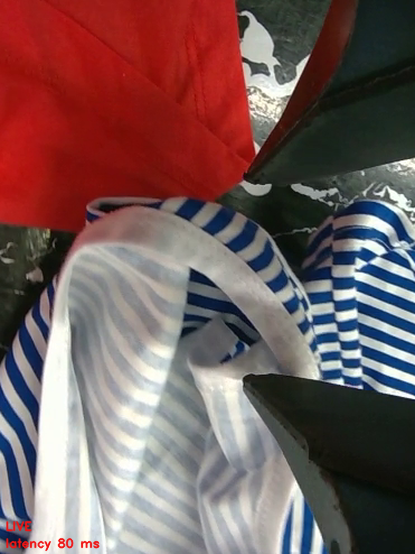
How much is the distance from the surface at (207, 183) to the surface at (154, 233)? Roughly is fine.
5 centimetres.
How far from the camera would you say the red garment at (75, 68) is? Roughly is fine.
14 centimetres.
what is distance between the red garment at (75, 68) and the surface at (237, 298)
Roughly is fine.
9 centimetres.
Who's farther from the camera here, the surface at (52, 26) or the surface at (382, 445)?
The surface at (52, 26).
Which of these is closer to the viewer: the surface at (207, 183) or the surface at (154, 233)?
The surface at (154, 233).
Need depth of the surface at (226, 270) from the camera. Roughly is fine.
13 centimetres.
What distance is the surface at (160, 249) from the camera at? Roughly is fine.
13 centimetres.
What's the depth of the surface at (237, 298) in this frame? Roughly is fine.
14 centimetres.
